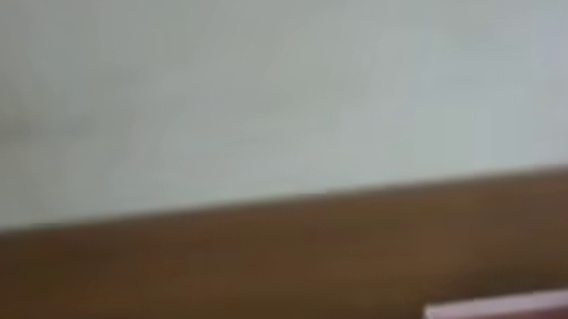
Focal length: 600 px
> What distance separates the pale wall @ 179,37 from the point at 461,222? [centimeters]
34.4
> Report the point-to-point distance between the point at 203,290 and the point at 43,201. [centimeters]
22.1
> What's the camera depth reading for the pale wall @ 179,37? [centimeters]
57.6
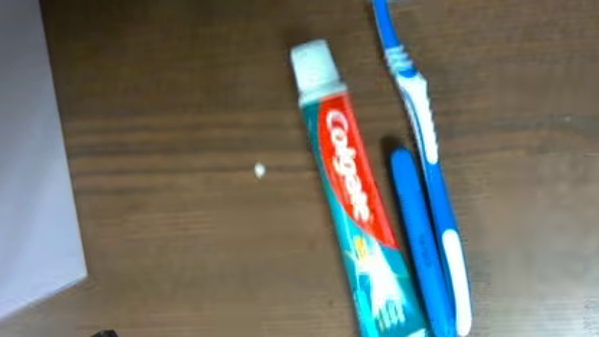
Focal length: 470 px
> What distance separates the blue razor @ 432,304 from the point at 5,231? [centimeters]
17.8
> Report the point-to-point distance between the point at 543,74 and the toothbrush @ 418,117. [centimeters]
5.9
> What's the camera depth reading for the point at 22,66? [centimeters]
22.0
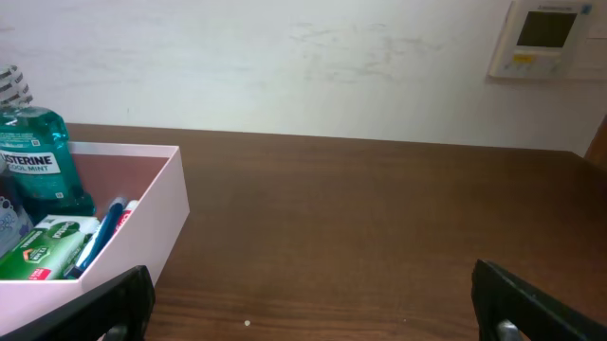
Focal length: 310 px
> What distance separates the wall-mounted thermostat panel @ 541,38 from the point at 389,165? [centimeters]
32.8
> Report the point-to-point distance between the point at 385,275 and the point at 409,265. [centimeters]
3.3
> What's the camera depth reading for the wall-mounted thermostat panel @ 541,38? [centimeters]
51.0
